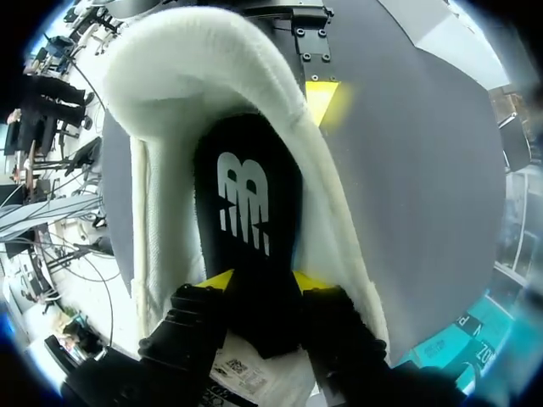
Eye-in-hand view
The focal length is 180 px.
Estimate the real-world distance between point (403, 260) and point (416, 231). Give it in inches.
1.2in

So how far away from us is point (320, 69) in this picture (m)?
0.079m

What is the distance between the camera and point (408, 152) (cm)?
11.5cm

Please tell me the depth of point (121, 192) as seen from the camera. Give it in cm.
14.8cm

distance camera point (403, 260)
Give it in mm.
128mm

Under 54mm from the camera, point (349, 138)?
Nope

